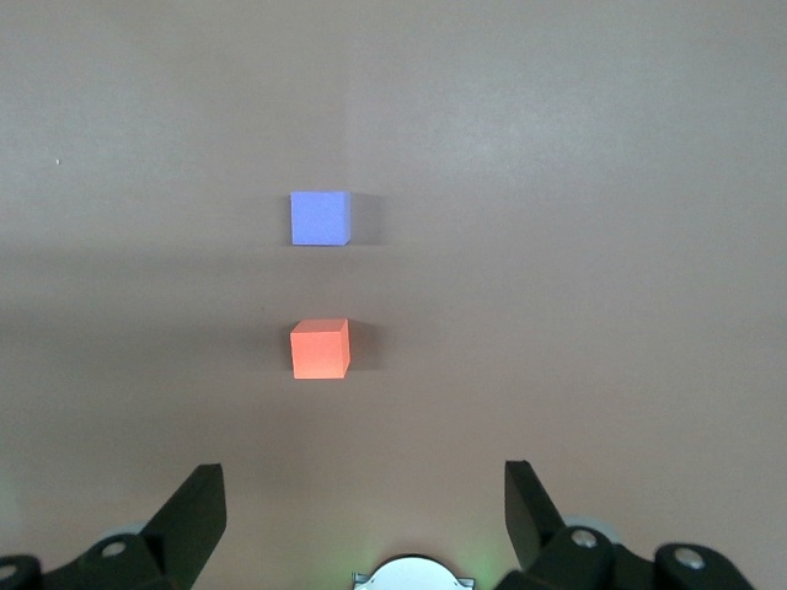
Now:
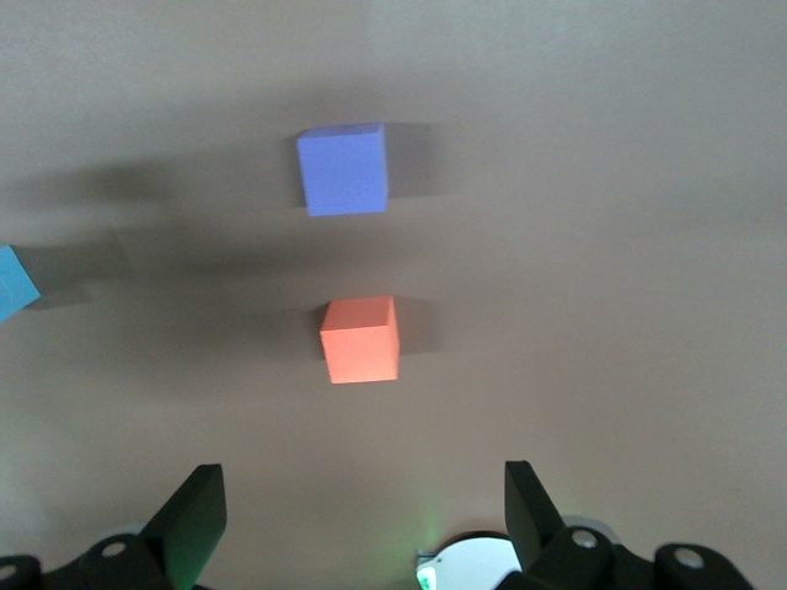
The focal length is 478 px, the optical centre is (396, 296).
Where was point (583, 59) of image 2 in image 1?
[481, 163]
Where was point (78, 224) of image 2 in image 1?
[123, 246]
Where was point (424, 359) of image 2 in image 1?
[370, 375]
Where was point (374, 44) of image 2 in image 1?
[349, 143]
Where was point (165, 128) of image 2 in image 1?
[202, 184]
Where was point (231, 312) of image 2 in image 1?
[224, 324]
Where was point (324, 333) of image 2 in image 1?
[292, 334]
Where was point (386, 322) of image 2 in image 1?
[342, 329]
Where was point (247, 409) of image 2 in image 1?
[222, 412]
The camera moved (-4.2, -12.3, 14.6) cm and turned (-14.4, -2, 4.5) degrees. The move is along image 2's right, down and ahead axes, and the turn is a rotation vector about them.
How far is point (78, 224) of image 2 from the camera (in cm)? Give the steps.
Same point in image 1: (123, 246)
Lens distortion: small
Corrected for the turn = (123, 246) rotated by (14.4, 2, -4.5) degrees = (123, 143)
Shift in y = 143 - 224 = -81 px
Pixels from centre = 143 - 296 = -153 px
Depth = (focal length * move down - pixels from centre * move ahead) / shift = (478 * (-12.3) - (-153) * 14.6) / (-81) = (-5879.4 - (-2233.8)) / (-81) = -3645.6 / (-81) = 45.0 cm
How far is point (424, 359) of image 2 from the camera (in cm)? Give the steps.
Same point in image 1: (370, 375)
Lens distortion: small
Corrected for the turn = (370, 375) rotated by (14.4, 2, -4.5) degrees = (388, 255)
Shift in y = 255 - 359 = -104 px
Pixels from centre = 255 - 296 = -41 px
Depth = (focal length * move down - pixels from centre * move ahead) / shift = (478 * (-12.3) - (-41) * 14.6) / (-104) = (-5879.4 - (-598.6)) / (-104) = -5280.8 / (-104) = 50.8 cm
